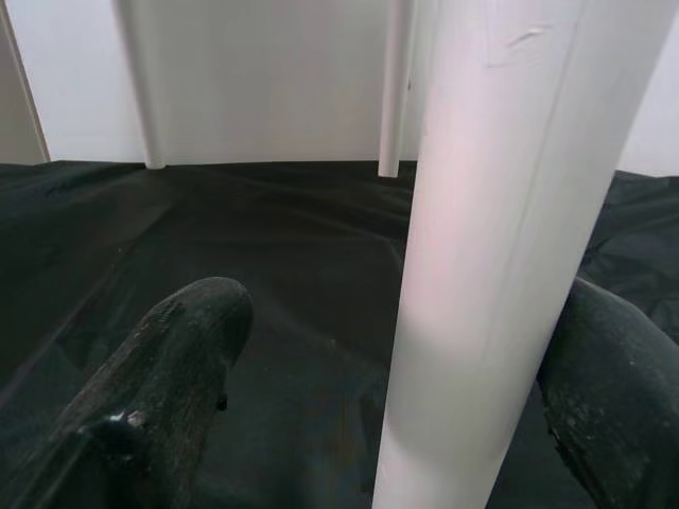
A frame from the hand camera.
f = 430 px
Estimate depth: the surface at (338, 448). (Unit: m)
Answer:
0.175m.
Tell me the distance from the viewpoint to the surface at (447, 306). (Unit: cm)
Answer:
7.7cm.
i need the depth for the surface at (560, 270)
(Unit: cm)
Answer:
7.1cm.
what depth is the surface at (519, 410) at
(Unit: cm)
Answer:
8.6cm.
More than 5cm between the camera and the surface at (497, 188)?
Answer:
Yes.
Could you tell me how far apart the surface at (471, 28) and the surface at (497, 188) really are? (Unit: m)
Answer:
0.024m.
